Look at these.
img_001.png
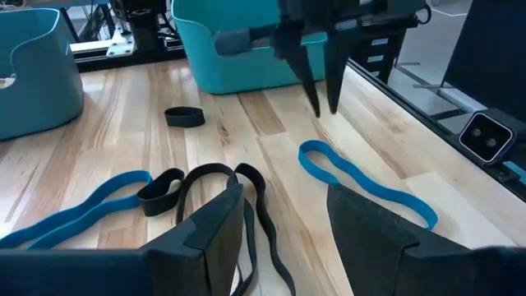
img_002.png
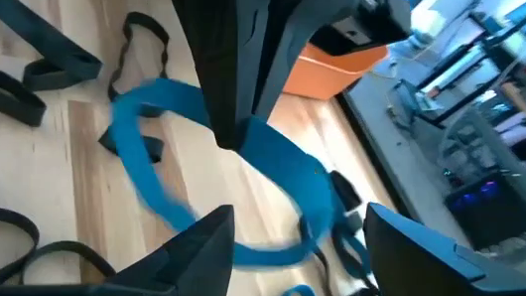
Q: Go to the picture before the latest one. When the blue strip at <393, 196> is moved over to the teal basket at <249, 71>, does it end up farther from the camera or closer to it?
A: farther
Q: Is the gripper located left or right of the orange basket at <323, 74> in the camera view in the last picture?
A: left
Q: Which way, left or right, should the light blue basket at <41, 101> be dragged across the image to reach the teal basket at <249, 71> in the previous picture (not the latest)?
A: right
